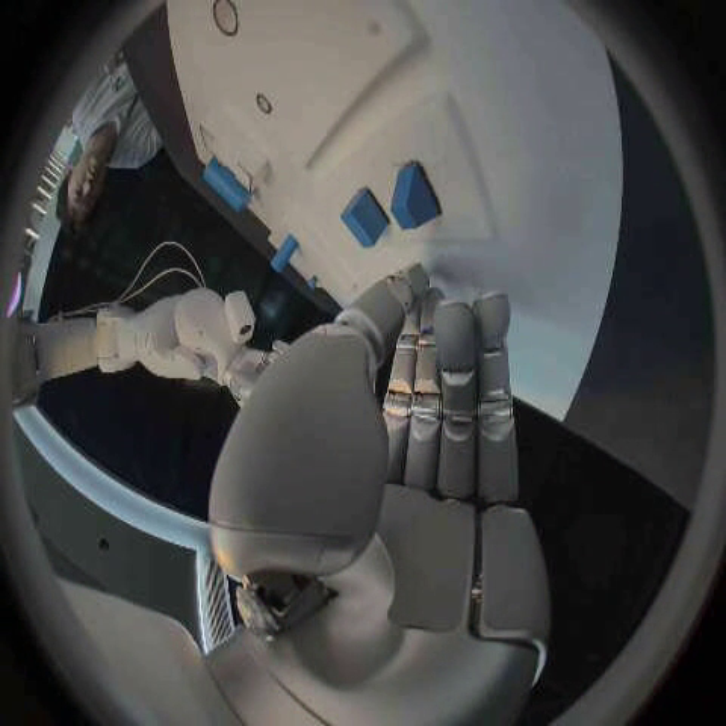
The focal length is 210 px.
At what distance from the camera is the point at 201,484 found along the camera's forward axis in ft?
3.399

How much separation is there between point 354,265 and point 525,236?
147 millimetres

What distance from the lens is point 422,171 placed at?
2.56 inches

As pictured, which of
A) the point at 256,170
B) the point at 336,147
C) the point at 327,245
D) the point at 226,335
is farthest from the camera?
the point at 226,335

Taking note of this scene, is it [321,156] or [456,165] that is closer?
[456,165]

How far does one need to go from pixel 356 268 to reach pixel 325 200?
6.9 centimetres

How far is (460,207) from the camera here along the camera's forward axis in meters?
0.068

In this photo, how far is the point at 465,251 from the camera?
0.089 metres

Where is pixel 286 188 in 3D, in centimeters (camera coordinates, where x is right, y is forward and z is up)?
(-6.4, 13.9, 11.4)

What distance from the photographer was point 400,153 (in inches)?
2.57

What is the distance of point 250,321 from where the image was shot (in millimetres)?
253

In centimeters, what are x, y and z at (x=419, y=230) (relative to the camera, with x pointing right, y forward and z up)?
(2.8, 9.4, 5.3)

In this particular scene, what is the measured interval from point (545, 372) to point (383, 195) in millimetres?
134

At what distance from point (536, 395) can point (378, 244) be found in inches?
6.14

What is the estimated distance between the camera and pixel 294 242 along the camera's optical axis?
0.202 meters

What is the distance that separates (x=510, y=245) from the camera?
6.8 centimetres

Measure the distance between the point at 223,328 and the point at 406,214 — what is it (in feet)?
0.905

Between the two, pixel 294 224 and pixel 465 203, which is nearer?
pixel 465 203

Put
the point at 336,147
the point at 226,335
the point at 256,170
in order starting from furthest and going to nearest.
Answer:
the point at 226,335 → the point at 256,170 → the point at 336,147

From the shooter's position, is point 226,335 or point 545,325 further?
point 226,335

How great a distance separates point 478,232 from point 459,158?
2.7 centimetres

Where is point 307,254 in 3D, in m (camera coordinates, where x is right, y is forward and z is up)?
(-0.070, 0.236, 0.106)

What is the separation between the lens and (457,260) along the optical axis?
97mm
